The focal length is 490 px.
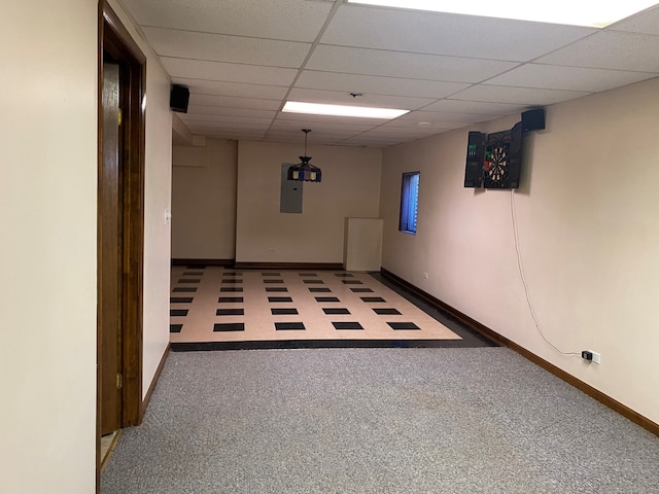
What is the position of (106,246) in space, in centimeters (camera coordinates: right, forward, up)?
(-125, 278, 0)

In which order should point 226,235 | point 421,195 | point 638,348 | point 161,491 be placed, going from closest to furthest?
point 161,491
point 638,348
point 421,195
point 226,235

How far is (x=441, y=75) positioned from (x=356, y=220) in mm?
5852

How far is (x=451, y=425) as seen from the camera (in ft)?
10.4

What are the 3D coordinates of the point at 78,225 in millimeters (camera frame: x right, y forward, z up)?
(-887, 1750, 75)

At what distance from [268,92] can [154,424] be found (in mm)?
2745

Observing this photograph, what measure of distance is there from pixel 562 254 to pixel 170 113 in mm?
3453

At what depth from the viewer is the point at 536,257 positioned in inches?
176

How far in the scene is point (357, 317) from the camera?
19.2ft

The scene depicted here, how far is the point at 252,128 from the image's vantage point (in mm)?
6812

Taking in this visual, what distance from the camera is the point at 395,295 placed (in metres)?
7.19

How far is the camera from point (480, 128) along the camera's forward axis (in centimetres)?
559

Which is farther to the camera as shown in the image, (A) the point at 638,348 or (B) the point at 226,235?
(B) the point at 226,235

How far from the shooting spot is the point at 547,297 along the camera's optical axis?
4.32m

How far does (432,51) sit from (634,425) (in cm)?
276

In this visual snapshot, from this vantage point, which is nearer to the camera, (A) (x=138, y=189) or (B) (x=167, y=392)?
(A) (x=138, y=189)

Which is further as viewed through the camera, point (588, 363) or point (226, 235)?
point (226, 235)

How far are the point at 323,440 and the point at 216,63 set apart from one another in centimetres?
251

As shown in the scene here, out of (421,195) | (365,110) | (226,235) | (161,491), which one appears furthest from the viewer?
(226,235)

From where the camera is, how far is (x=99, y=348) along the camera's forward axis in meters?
2.07

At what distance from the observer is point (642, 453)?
2926 mm

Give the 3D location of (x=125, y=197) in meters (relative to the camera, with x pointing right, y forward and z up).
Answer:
(-1.16, 2.82, 0.28)

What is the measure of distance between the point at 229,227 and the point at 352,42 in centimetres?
700
